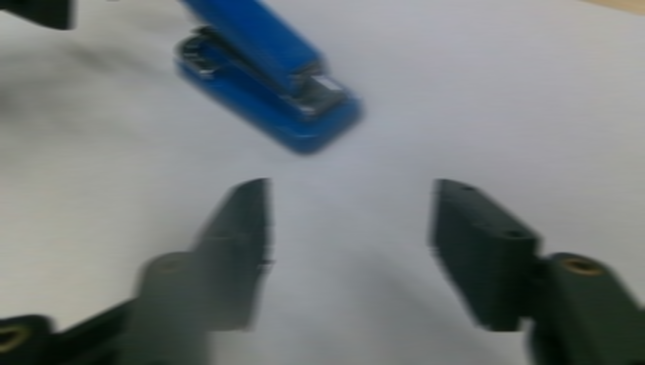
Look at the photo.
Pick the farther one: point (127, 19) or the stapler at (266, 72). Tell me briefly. Probably point (127, 19).
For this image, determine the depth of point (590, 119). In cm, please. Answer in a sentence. The camera is 17.8 centimetres from point (590, 119).
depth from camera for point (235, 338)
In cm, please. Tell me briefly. Roughly 12.0 centimetres.
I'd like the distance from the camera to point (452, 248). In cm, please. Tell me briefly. Close to 8.6 centimetres.
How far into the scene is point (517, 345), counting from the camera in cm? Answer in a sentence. The depth is 11.3 centimetres.
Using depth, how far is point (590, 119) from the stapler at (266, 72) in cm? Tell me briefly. About 17.6 centimetres.
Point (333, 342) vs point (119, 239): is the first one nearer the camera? Yes
